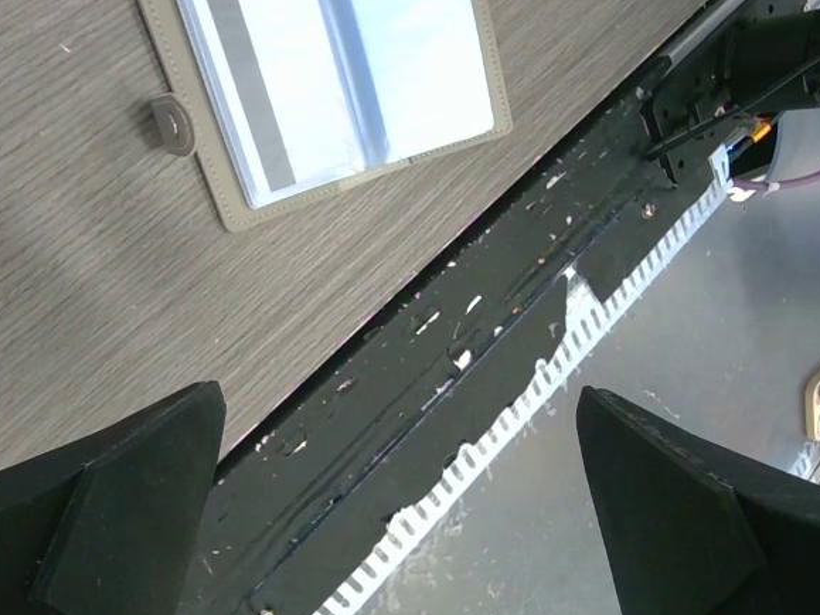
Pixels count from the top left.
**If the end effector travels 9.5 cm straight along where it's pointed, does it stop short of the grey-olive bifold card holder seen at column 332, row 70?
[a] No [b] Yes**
[b]

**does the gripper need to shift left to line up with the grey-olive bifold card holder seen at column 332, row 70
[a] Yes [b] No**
[a]

